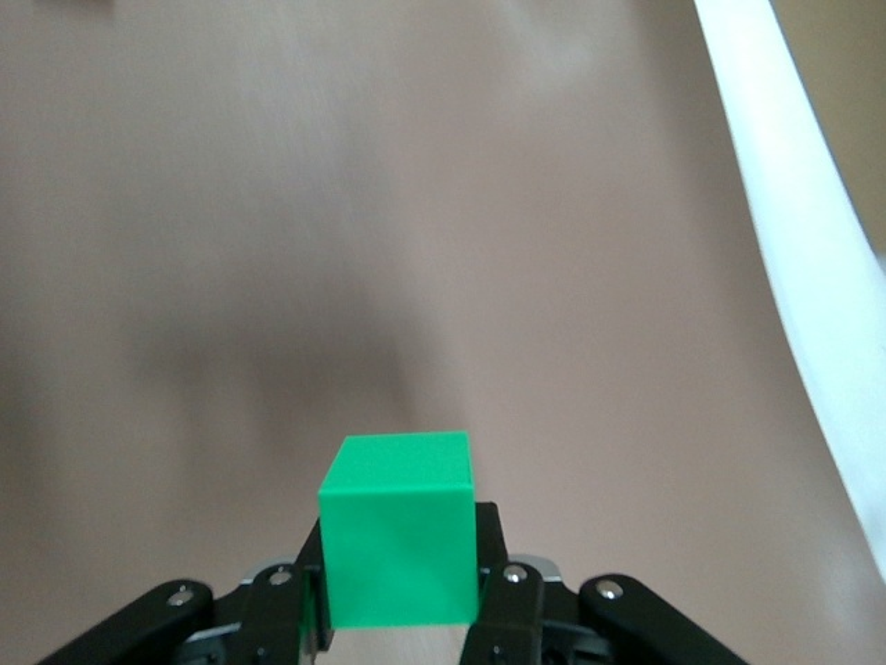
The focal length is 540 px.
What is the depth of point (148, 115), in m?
0.252
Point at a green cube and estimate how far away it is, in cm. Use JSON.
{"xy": [398, 518], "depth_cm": 11.6}
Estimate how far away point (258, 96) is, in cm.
26.2
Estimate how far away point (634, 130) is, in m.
0.291
